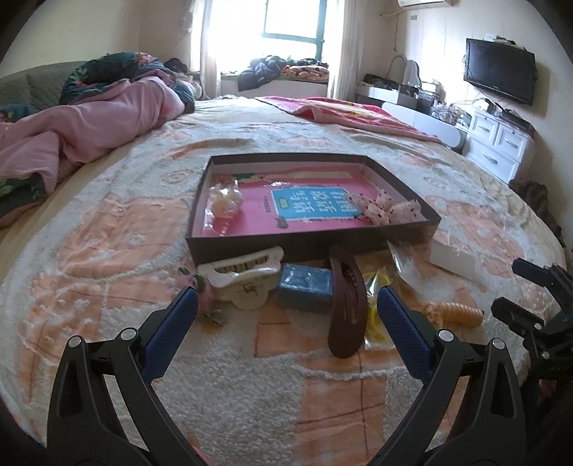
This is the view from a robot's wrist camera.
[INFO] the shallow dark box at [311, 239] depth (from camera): 8 in
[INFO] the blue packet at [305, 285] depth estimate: 6 in
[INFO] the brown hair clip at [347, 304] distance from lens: 6 in
